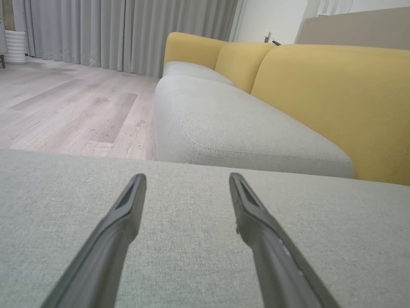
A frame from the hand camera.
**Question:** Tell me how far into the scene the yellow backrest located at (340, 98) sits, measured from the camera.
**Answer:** 0.81 metres

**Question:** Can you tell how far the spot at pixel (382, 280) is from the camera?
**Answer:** 0.19 metres

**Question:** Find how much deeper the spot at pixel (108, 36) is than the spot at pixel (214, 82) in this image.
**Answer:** 1.71 metres

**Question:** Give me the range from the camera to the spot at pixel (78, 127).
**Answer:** 1.17 metres

